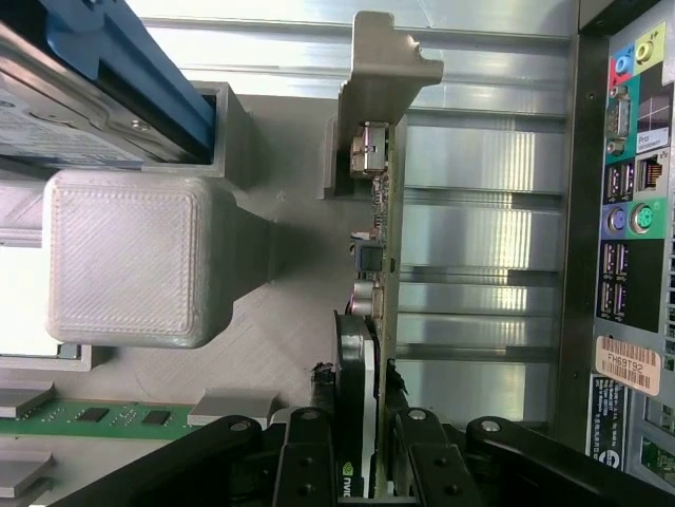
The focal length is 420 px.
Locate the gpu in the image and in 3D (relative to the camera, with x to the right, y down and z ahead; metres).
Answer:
[379, 238], at (0.015, -0.007, 0.144)

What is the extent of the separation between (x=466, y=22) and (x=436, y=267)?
12.4cm

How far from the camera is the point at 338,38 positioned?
20.6cm

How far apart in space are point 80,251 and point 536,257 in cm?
20.3

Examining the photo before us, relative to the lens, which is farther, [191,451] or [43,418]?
[43,418]

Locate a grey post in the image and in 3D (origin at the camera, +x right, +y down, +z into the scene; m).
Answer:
(396, 58), at (0.014, -0.049, 0.100)

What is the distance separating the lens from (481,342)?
0.694ft

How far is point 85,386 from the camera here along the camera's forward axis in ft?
0.668

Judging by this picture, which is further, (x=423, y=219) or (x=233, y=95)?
(x=423, y=219)

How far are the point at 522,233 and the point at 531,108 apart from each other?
6.3cm

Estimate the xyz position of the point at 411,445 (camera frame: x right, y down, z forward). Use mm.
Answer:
(17, 41, 91)

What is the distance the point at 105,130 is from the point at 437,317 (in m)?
0.164

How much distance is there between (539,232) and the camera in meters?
0.210

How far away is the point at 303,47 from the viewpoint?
0.206m

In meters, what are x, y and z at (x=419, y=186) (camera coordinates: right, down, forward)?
(0.041, -0.036, 0.208)

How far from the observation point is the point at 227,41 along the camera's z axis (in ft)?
0.677

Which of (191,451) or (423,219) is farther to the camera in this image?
(423,219)

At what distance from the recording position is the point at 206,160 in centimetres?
16.5

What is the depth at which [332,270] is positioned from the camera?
0.671 ft
